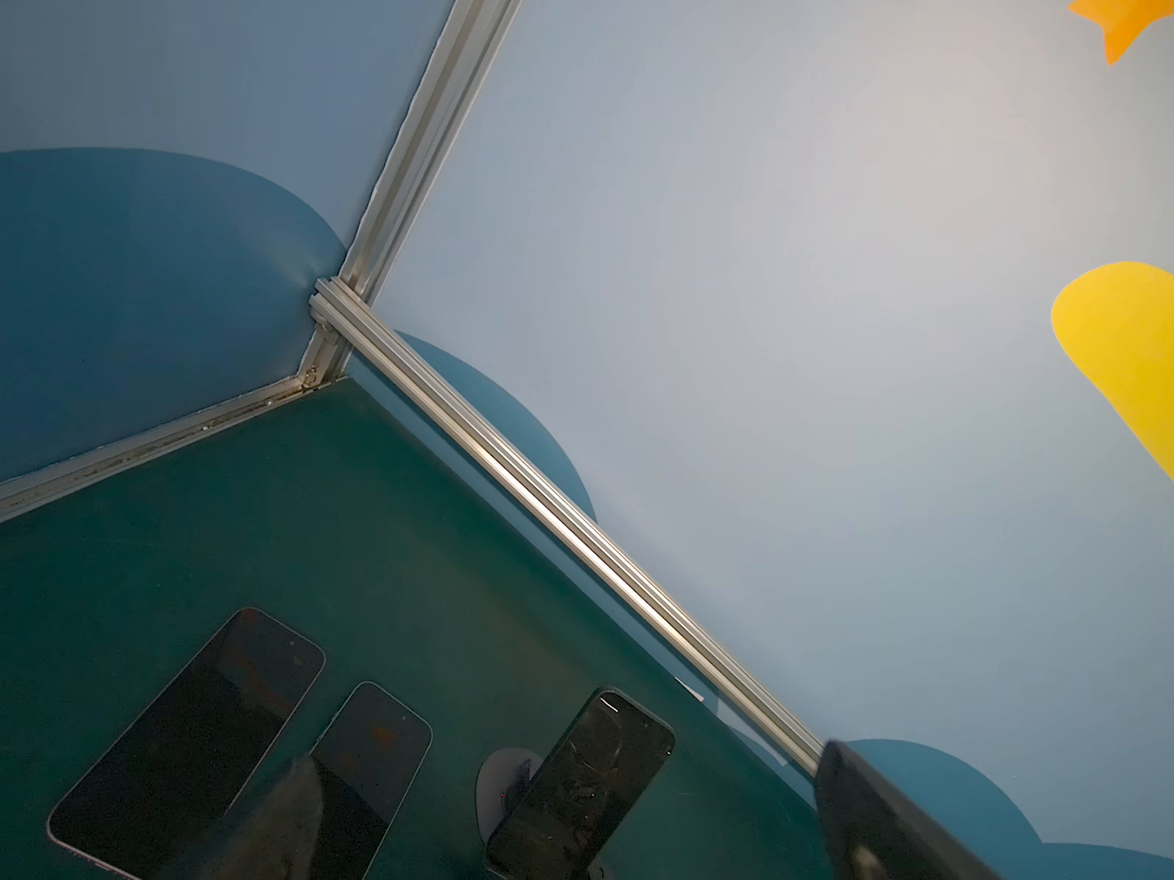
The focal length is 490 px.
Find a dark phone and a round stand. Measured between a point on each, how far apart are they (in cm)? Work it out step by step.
Dark phone: pixel (166, 780), depth ≈ 27.8 cm
Round stand: pixel (499, 771), depth ≈ 41.0 cm
Difference across the image ≈ 18.3 cm
Depth difference = 41.0 - 27.8 = 13.2 cm
Distance = sqrt(difference across the image^2 + depth difference^2) = sqrt(18.3^2 + 13.2^2) = 22.6 cm
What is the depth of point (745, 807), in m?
0.58
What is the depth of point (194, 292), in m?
0.37
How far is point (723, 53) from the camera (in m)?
0.39
